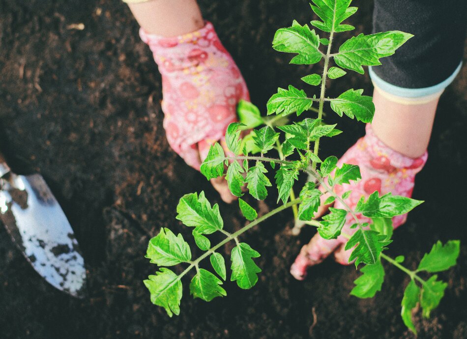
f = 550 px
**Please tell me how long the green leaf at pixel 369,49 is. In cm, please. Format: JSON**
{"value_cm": 6.0}

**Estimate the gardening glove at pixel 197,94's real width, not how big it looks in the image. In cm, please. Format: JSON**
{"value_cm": 10.0}

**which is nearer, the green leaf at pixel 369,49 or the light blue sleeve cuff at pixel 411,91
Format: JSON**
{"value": "green leaf"}

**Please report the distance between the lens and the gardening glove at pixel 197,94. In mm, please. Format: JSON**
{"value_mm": 662}

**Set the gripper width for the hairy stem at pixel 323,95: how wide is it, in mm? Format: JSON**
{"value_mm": 3}

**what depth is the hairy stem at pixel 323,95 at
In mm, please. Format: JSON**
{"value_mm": 437}

